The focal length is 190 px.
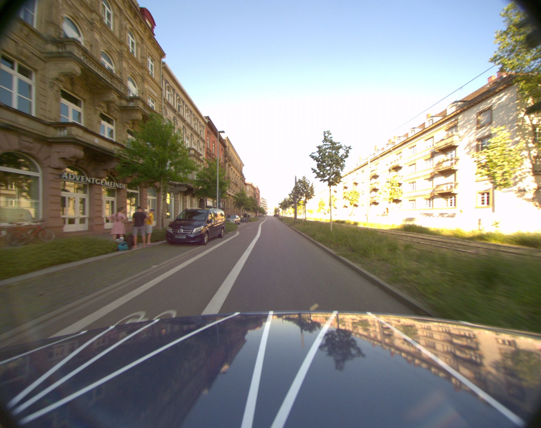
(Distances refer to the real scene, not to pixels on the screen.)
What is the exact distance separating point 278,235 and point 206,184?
10.8m

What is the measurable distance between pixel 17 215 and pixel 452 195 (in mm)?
40758

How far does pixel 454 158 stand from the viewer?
24934 mm

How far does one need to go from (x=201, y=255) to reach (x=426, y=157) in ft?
123

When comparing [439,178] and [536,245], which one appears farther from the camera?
[439,178]

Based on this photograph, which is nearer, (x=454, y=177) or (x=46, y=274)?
(x=46, y=274)

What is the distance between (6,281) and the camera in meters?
4.24

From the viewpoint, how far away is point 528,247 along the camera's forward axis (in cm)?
866

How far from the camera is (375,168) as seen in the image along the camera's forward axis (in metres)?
44.4

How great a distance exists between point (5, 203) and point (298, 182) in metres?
19.6

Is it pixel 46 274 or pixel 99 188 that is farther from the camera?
pixel 99 188

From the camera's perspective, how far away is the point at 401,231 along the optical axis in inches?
642

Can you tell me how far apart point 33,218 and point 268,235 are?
1258 centimetres

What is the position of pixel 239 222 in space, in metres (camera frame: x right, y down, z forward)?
(-4.85, 1.02, 28.90)

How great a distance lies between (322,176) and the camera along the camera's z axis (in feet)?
34.5

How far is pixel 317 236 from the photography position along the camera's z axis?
36.4 ft

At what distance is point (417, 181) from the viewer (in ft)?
106

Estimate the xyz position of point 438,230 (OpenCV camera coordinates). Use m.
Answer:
(11.76, 0.99, 13.41)

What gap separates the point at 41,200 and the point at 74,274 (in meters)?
7.68

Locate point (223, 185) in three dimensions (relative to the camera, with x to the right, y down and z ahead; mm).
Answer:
(-5178, -3325, 20338)

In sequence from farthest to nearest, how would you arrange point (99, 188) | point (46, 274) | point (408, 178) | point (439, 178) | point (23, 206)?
point (408, 178) → point (439, 178) → point (99, 188) → point (23, 206) → point (46, 274)

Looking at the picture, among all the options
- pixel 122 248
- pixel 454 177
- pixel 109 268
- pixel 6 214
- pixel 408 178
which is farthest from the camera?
pixel 408 178

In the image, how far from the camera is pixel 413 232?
15.6 m
